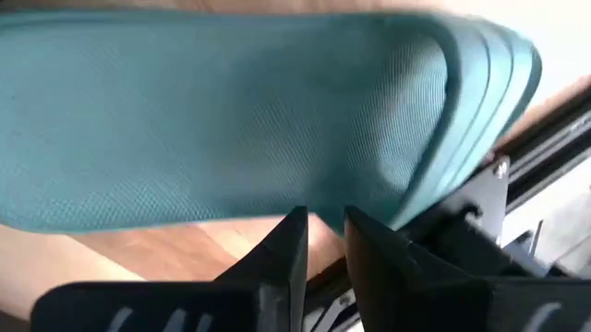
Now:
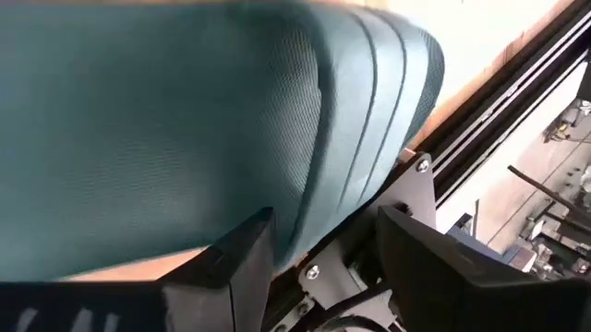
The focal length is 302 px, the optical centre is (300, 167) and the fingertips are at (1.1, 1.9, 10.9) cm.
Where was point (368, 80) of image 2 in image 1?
[482, 87]
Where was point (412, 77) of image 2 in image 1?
[515, 85]
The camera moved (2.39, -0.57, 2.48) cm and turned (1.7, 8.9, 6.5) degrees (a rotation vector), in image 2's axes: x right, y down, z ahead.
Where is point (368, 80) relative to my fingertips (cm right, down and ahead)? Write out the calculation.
Match in image 1: (482, 87)
Lens distortion: small
Corrected for the turn = (482, 87) rotated by (-1.7, -8.9, -6.5) degrees = (413, 86)
Shift in x = 413 - 368 = 45 px
Pixels from centre = 413 - 300 = 113 px
Depth = (focal length * move right - pixels from centre * move ahead) / shift = (302 * 2.39 - 113 * 2.48) / 45 = (721.78 - 280.24) / 45 = 441.54 / 45 = 9.8 cm
Right of the camera = (x - centre x) * depth / focal length = (368 - 300) * 9.8 / 302 = 2.2 cm
Down from the camera = (y - centre y) * depth / focal length = (80 - 167) * 9.8 / 302 = -2.8 cm
From the fingertips = (right, down, depth) - fingertips = (2.2, -2.8, 9.8) - (1.1, 1.9, 10.9) = (1.1, -4.7, -1.1) cm
Between the fingers? no
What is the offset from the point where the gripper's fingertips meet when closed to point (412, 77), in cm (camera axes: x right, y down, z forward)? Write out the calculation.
Match in image 1: (515, 85)
Lens distortion: small, but there's too little parallax to triangulate reliably
Depth ≈ 10.8 cm
Right of the camera = (x - centre x) * depth / focal length = (412 - 300) * 10.8 / 302 = 4.0 cm
Down from the camera = (y - centre y) * depth / focal length = (77 - 167) * 10.8 / 302 = -3.2 cm
From the fingertips = (right, down, depth) - fingertips = (4.0, -3.2, 10.8) - (1.1, 1.9, 10.9) = (2.9, -5.1, -0.1) cm
Between the fingers? no
